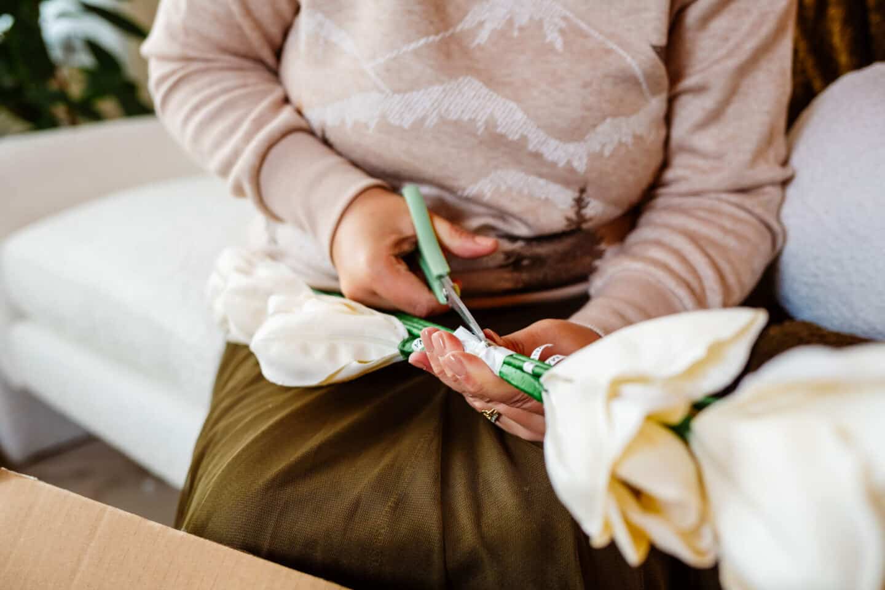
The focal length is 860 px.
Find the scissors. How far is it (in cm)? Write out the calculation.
Pixel: (436, 260)
Edge pixels: (404, 187), (480, 340)
Size in pixels = sqrt((480 - 404)^2 + (340 - 187)^2) = 171 px
True size ≈ 16.5 cm
Depth = focal length * true size / size in pixels = 860 * 16.5 / 171 = 83.0 cm
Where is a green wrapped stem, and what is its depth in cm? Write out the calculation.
Pixel: (508, 372)
Edge pixels: (313, 289), (543, 388)
Size in pixels = sqrt((543 - 313)^2 + (388 - 289)^2) = 250 px
True size ≈ 17.7 cm
Depth = focal length * true size / size in pixels = 860 * 17.7 / 250 = 60.9 cm
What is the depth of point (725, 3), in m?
0.951
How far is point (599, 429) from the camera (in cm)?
47.7
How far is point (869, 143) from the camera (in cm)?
89.9
